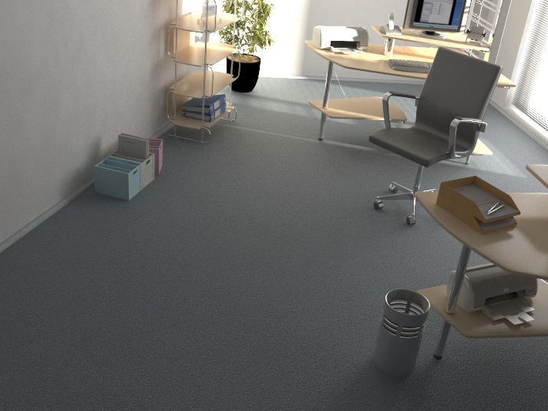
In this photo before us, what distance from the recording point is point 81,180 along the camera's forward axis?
4.58m

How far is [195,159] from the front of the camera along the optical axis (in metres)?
5.21

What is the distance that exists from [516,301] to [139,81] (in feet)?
10.2

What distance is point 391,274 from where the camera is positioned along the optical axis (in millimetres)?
4018

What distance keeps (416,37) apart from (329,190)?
1.58 meters

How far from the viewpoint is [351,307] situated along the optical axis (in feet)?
12.1

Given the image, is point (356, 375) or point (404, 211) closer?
point (356, 375)

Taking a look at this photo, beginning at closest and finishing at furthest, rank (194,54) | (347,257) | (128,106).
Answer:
(347,257)
(128,106)
(194,54)

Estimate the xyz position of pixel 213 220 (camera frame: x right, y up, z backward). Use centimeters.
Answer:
(-39, -10, -440)

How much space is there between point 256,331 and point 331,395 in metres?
0.56

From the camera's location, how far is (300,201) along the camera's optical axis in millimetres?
4750

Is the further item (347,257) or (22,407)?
(347,257)

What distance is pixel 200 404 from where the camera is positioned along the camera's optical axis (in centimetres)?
294

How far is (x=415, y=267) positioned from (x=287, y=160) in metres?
1.64

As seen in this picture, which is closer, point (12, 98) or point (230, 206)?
point (12, 98)

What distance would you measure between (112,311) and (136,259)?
51 centimetres

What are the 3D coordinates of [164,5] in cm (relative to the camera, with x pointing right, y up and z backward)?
(-81, 148, -520)

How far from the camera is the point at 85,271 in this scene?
3.77 meters

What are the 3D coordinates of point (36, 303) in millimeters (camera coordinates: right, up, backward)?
(-1199, -496, -3473)

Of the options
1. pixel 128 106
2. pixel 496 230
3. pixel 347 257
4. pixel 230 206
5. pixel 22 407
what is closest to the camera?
pixel 22 407

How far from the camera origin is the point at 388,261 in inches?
163

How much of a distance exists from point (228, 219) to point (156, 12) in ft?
5.68

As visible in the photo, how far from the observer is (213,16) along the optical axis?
5534 millimetres
